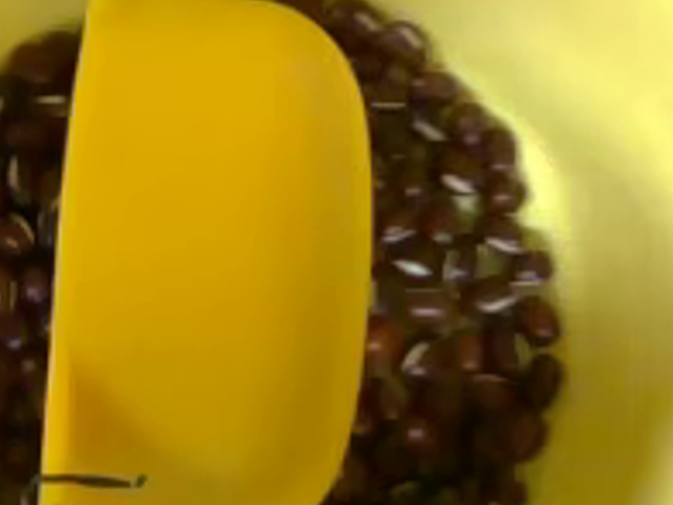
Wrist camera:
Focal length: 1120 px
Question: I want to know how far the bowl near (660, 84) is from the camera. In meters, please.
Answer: 0.140 m

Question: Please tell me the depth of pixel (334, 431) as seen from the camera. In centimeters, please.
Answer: 11.5 cm

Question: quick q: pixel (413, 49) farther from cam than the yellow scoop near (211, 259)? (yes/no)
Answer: yes

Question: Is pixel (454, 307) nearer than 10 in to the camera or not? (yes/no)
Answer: yes

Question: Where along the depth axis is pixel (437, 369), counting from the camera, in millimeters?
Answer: 166 mm

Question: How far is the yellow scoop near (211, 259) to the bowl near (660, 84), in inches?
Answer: 2.4 in

